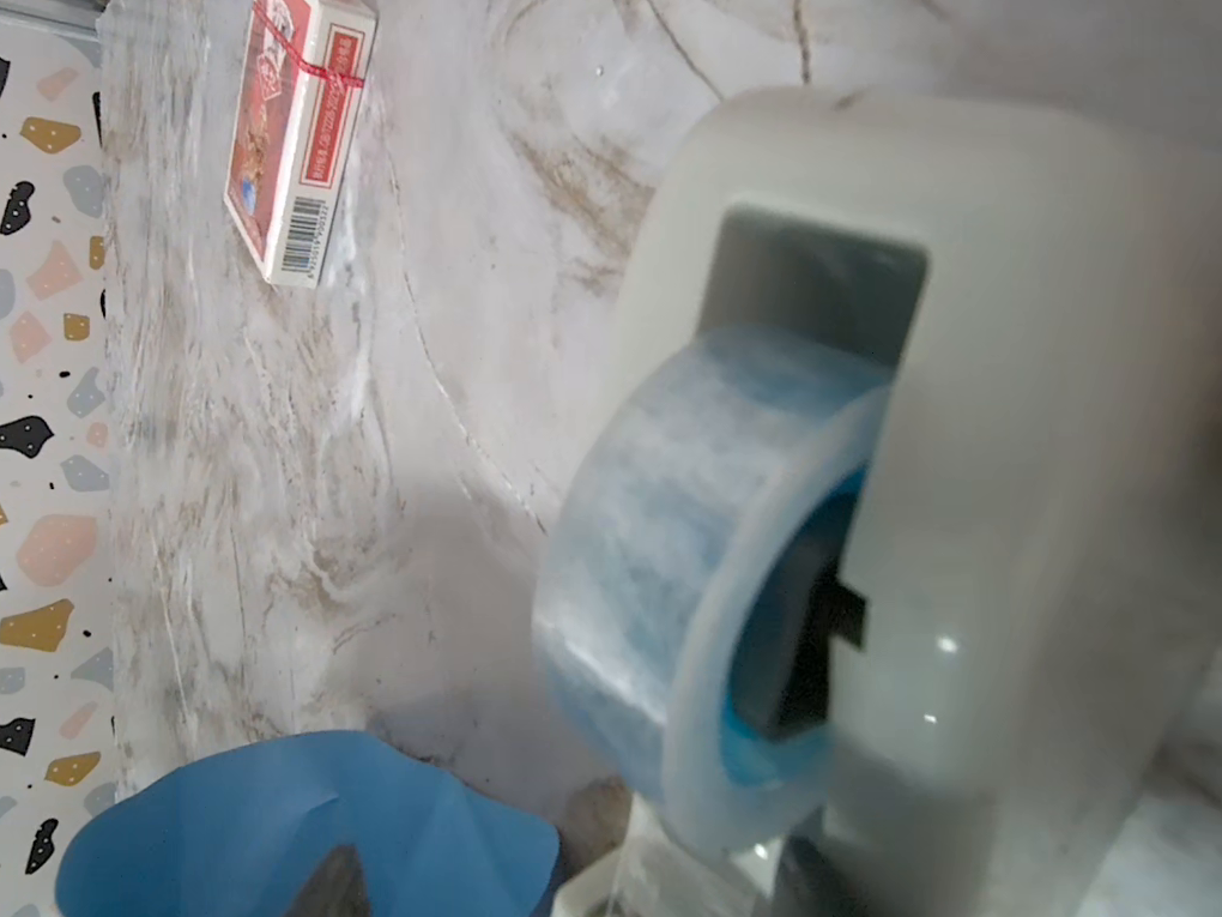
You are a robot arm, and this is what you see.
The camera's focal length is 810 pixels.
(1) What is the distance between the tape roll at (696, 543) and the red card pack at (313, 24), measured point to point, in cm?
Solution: 22.8cm
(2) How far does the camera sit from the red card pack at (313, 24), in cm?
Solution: 24.0cm
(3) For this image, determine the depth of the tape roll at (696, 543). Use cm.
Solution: 6.7cm
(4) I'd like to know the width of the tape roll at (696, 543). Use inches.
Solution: 1.0in
